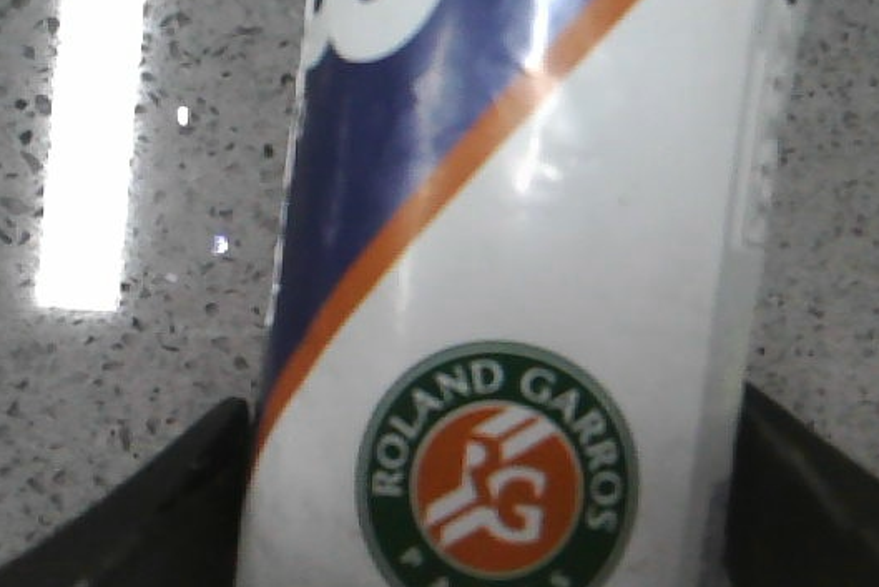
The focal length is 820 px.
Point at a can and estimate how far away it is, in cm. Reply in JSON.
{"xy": [505, 180], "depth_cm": 7.7}
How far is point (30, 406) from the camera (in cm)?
14.3
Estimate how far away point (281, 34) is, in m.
0.150
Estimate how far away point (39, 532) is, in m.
0.144
